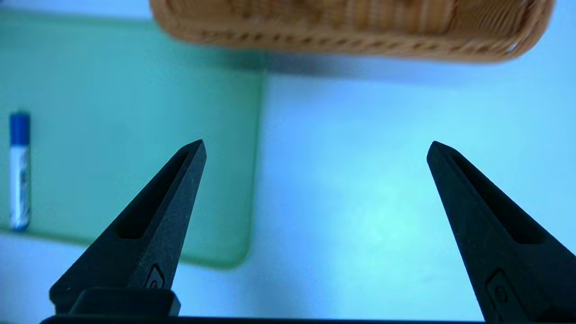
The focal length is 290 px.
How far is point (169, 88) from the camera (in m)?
0.326
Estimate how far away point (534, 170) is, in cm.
29.5
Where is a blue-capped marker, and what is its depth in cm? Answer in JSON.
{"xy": [19, 118], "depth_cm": 33.9}
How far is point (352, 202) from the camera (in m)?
0.320
